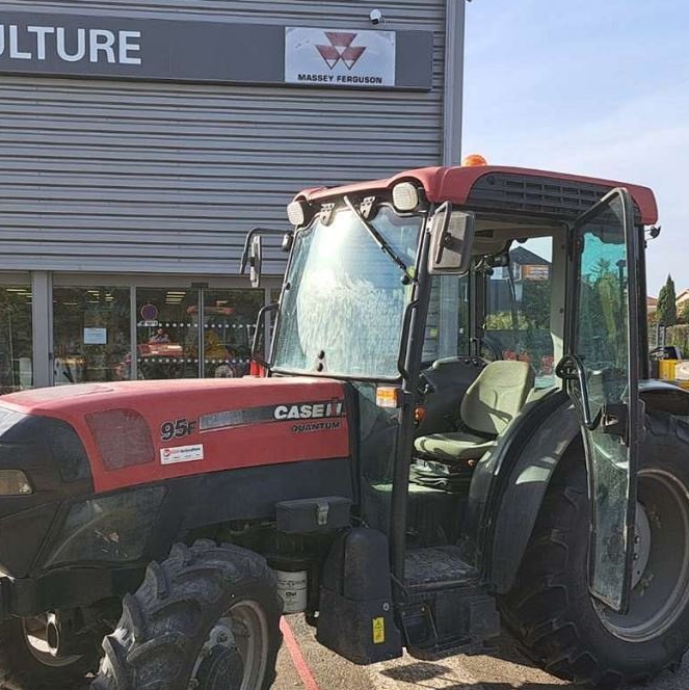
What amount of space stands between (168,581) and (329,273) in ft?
6.01

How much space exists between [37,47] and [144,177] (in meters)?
2.30

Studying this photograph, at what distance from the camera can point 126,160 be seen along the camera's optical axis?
13.0 meters

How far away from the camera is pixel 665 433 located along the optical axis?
14.9ft

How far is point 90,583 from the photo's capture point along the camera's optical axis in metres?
3.44

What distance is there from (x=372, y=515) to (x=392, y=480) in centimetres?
20

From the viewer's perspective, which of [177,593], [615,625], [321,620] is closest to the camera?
[177,593]

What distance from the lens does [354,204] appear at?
4283 mm

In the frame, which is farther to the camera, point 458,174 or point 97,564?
point 458,174

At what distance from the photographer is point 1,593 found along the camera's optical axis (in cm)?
329

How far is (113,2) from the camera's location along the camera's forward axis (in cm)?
1279

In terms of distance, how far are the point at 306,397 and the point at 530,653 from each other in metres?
1.75

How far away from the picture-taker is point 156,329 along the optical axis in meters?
13.4

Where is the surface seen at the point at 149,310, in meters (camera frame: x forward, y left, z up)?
(13.39, 2.99, 0.53)

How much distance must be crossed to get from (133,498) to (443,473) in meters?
1.77

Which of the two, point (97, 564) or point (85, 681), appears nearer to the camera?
point (97, 564)

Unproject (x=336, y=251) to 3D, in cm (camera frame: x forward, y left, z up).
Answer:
(436, 4, 45)

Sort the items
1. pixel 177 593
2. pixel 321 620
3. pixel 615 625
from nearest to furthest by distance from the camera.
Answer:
1. pixel 177 593
2. pixel 321 620
3. pixel 615 625

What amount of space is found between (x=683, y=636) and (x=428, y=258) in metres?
2.50

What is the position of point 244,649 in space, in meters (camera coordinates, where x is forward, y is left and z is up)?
(3.48, 0.40, -1.24)

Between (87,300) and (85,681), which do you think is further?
(87,300)

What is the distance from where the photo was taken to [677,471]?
4.60 m

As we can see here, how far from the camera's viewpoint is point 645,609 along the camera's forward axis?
472 centimetres
